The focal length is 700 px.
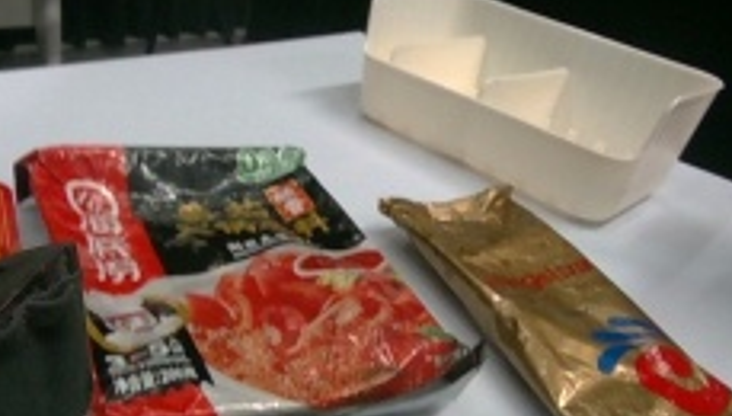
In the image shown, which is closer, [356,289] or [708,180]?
[356,289]

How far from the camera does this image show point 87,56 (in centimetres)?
241.6

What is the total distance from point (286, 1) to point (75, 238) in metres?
1.33

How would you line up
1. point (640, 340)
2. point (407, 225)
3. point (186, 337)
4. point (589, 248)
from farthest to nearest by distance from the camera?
point (589, 248) → point (407, 225) → point (640, 340) → point (186, 337)

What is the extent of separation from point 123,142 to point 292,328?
9.06 inches

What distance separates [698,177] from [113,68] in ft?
1.60

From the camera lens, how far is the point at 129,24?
8.338ft

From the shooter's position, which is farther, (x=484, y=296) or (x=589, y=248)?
(x=589, y=248)

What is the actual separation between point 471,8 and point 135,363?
470 mm

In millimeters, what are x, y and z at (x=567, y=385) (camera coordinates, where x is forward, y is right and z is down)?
(273, 80, 71)

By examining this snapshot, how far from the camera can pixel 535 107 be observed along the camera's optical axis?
0.55 meters

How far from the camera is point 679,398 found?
27.1 centimetres

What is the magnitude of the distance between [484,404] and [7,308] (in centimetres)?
23.8

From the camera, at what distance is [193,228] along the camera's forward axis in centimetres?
31.7

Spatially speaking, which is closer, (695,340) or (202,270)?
(202,270)

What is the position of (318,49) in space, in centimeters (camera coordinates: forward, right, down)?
(70.0, -4.8, -15.6)

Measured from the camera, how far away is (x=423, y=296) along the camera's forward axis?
34.4cm

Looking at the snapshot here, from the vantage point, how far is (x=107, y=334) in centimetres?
22.9

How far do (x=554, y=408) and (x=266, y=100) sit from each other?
1.161 feet

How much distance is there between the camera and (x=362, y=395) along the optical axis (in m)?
0.23

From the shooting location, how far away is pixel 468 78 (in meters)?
0.59

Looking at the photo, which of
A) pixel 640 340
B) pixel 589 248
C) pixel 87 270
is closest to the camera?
pixel 87 270

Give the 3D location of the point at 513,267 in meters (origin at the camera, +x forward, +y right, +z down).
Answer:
(0.338, 0.071, 0.029)
